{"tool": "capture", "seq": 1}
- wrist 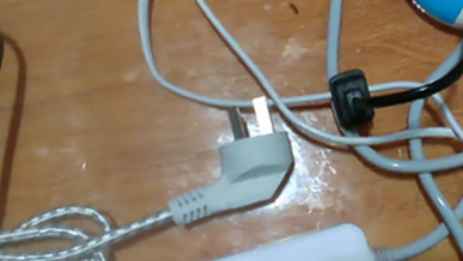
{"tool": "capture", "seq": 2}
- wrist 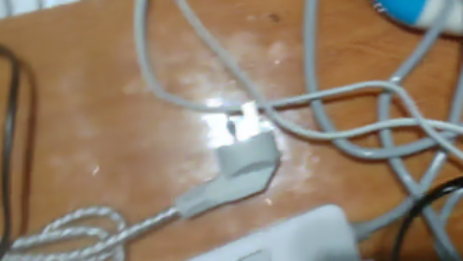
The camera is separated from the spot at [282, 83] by 16 inches.
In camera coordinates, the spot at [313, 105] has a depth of 15 inches.
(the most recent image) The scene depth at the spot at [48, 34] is 16 inches.
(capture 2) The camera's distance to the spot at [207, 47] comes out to 16 inches.
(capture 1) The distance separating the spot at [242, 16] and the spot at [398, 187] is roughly 5 inches.
